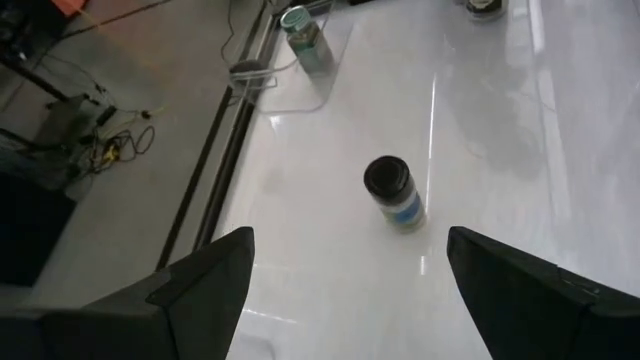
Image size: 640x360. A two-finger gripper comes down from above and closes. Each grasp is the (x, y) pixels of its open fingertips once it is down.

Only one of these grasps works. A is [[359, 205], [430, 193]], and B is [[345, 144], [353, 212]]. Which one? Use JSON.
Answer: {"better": "A", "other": "misses"}

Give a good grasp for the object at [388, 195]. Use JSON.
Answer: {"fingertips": [[363, 203], [422, 174]]}

